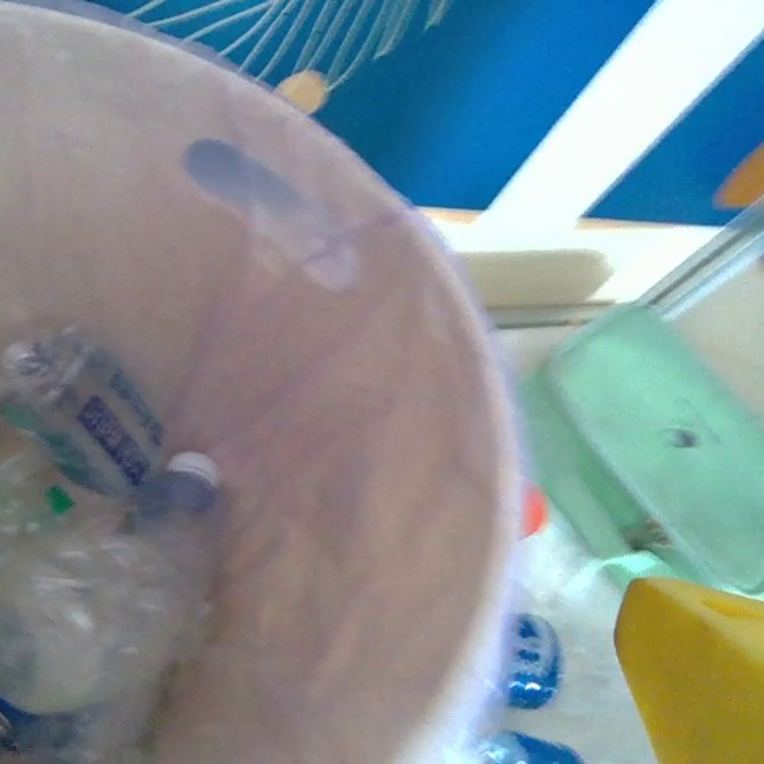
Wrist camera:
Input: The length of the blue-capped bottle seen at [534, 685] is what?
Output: 6.1 centimeters or so.
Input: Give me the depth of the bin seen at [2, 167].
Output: Maybe 25.2 centimeters.
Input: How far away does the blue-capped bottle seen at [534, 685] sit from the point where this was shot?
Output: Somewhere near 41.7 centimeters.
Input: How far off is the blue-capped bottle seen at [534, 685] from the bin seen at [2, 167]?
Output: It comes to 43.6 centimeters.
